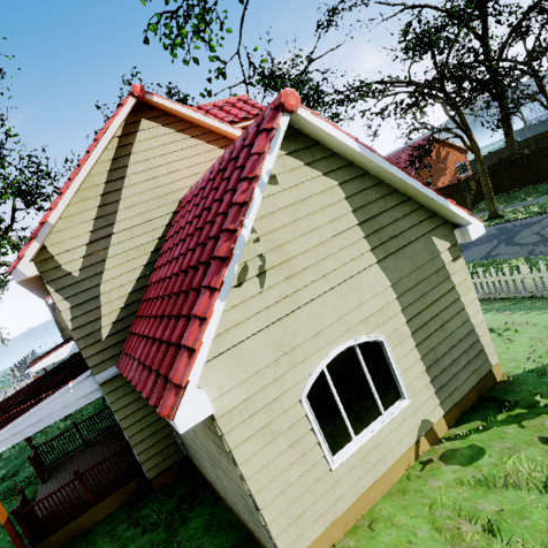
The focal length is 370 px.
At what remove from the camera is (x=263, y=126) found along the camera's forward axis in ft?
18.5

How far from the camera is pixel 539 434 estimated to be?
624 centimetres

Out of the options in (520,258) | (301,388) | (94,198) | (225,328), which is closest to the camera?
(225,328)

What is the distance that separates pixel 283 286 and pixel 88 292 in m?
5.59

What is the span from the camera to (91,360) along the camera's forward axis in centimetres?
856

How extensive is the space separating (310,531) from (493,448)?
3.41 metres

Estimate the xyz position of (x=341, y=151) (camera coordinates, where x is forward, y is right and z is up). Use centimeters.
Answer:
(638, 110, 204)

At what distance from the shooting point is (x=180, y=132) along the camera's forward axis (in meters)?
10.3

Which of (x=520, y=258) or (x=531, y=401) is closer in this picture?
(x=531, y=401)

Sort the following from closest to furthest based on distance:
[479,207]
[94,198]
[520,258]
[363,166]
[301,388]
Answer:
1. [301,388]
2. [363,166]
3. [94,198]
4. [520,258]
5. [479,207]

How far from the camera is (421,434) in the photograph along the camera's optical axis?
675cm

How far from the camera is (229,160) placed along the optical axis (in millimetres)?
6685

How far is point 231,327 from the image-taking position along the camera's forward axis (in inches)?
203

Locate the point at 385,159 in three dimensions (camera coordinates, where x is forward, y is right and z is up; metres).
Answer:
(6.66, 1.90, 1.98)

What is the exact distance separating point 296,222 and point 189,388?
9.81ft

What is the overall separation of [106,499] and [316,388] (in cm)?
701

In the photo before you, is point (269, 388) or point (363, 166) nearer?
point (269, 388)

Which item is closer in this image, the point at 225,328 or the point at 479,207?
the point at 225,328

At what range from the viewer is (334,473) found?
572cm

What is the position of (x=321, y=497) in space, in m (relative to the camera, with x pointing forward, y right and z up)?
(5.57, 0.72, -3.47)

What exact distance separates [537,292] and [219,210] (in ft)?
33.8

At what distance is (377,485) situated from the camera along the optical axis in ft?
20.2

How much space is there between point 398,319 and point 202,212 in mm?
4216
